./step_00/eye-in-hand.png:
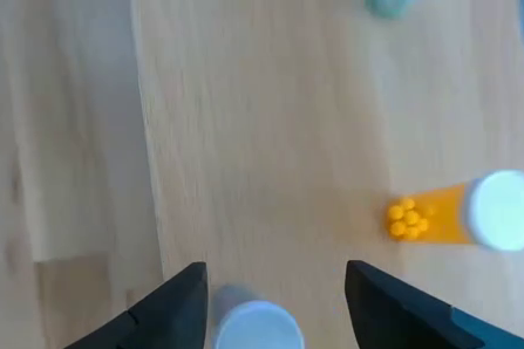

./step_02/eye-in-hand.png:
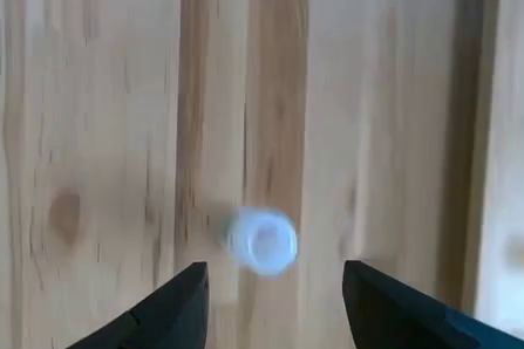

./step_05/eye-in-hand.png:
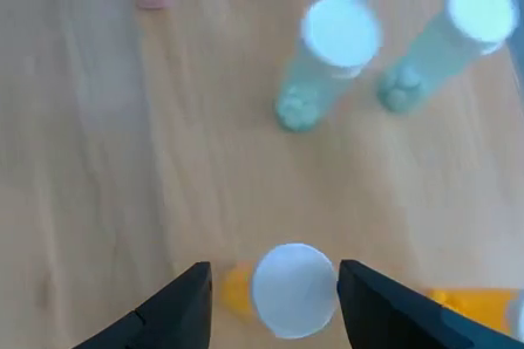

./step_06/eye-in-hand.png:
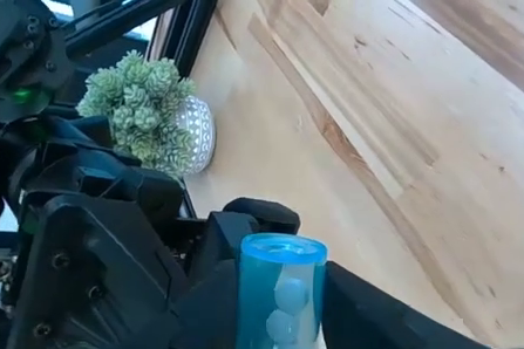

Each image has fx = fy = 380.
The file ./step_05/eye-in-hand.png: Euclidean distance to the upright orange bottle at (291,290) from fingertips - 0.2 inches.
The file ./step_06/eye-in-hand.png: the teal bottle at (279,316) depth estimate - 3.8 inches.
